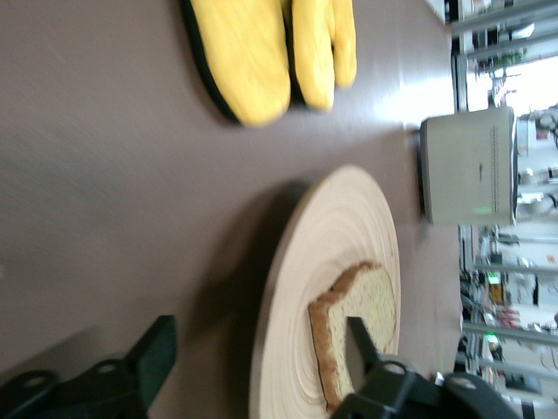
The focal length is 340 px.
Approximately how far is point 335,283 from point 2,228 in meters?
0.275

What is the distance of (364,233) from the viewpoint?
1.228ft

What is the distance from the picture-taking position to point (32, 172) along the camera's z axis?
0.137 m

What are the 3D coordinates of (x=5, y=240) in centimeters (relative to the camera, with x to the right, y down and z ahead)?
(-10.6, 1.0, 12.9)

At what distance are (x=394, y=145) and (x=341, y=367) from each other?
0.407 m

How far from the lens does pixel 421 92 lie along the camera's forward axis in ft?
2.592

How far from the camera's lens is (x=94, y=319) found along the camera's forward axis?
157 mm

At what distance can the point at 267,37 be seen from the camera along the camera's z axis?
0.246 metres

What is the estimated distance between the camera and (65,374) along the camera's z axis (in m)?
0.147

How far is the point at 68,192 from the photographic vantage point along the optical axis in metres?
0.148

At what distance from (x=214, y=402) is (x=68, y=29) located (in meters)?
0.223

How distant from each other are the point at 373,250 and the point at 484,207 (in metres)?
0.432

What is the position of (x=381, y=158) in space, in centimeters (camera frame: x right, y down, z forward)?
(15.5, -8.5, 52.6)

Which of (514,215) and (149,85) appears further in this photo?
(514,215)

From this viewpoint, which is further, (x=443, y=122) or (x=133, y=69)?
(x=443, y=122)

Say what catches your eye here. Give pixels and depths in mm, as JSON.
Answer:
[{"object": "bread", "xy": [363, 306], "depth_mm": 348}]

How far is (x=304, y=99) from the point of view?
292mm

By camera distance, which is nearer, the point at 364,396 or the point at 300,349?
the point at 364,396
